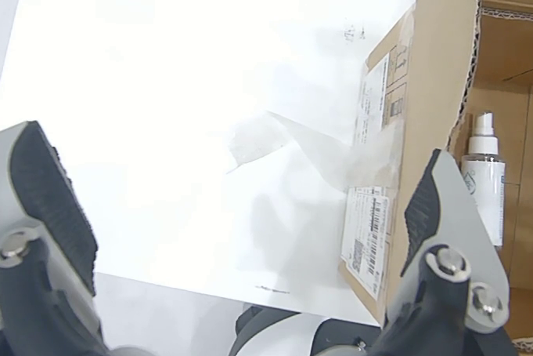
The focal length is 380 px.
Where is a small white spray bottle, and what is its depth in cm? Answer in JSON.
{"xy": [485, 173], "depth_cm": 36.4}
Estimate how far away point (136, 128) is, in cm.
42.8
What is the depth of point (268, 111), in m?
0.422
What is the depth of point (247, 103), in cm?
42.4
